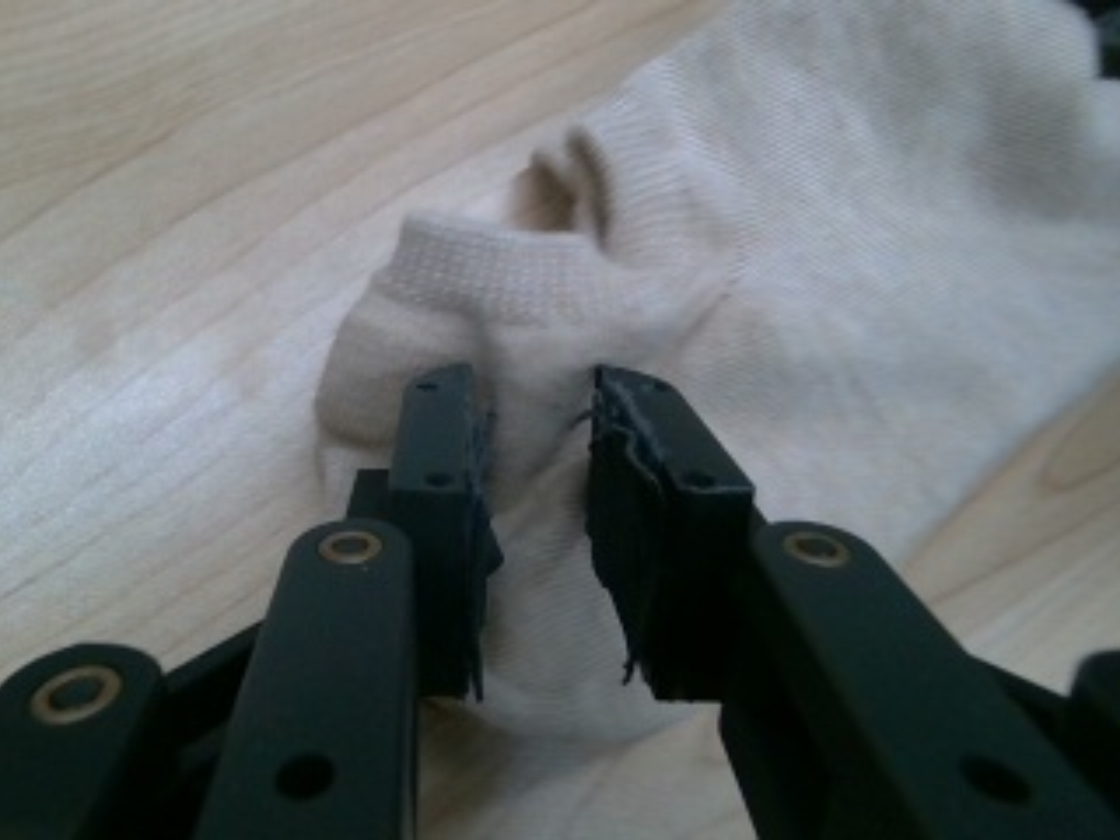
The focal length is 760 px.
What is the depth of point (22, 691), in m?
0.057
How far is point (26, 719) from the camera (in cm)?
5.5
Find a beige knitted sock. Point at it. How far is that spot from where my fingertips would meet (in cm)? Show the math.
Where the fingertips would meet: pixel (526, 433), depth ≈ 11.2 cm
Beige knitted sock: pixel (876, 246), depth ≈ 11.1 cm
Forward = object depth − fingertip depth = 11.1 − 11.2 = -0.1 cm
Right of the fingertips ≈ 5.1 cm
Down from the fingertips ≈ -2.7 cm
Total distance = √(forward² + right² + down²) = √((-0.1)² + 5.1² + (-2.7)²) = 5.8 cm
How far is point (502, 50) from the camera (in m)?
0.143
